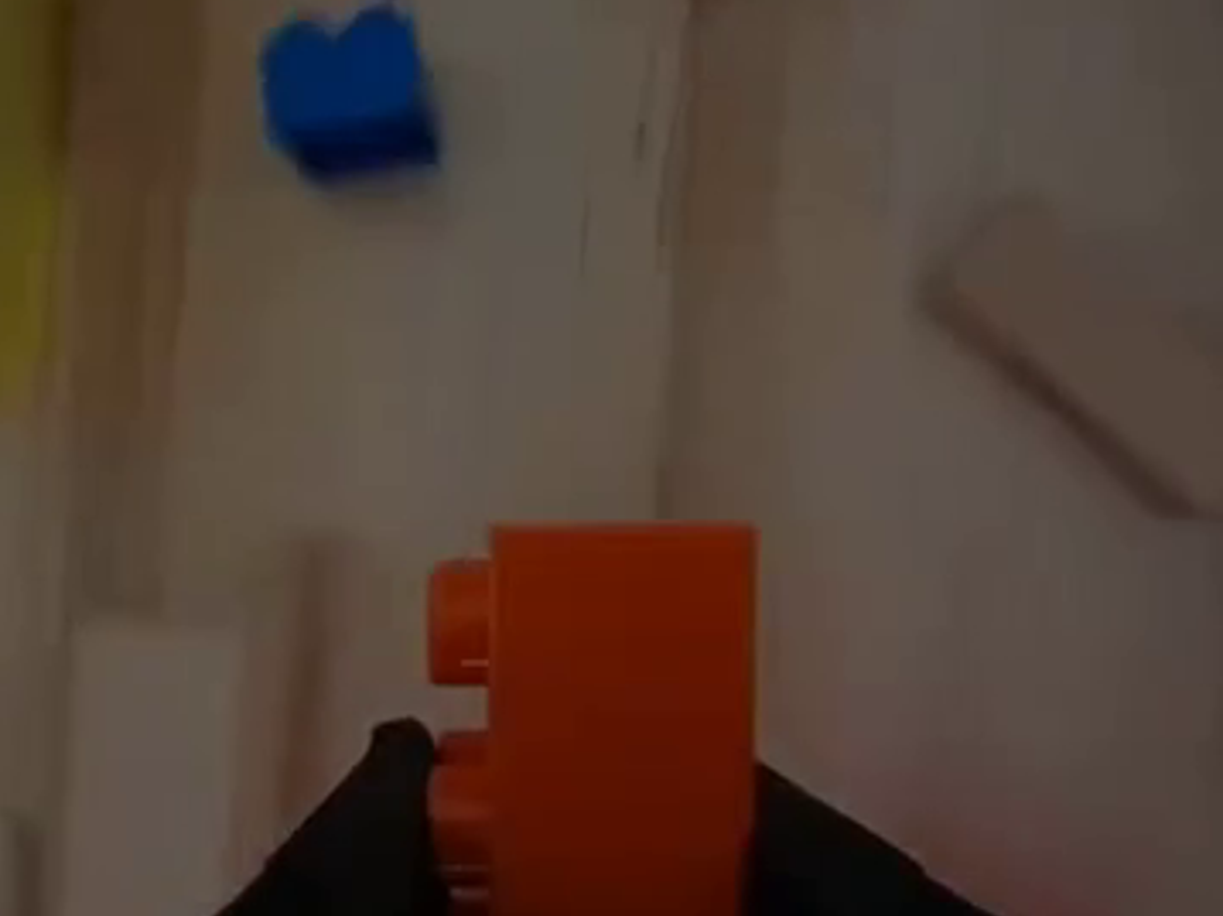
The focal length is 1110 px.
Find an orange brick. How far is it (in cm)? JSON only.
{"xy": [616, 794], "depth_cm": 7.9}
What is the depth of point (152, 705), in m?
0.27
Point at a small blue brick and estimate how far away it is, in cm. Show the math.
Pixel: (350, 83)
Edge pixels: (264, 111), (428, 79)
Size in pixels = √((428 − 264)² + (111 − 79)²) = 167 px
True size ≈ 3.4 cm
Distance = focal length × true size / size in pixels = 1110 × 3.4 / 167 = 22.6 cm
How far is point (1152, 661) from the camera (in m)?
0.24
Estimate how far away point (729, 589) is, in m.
0.08
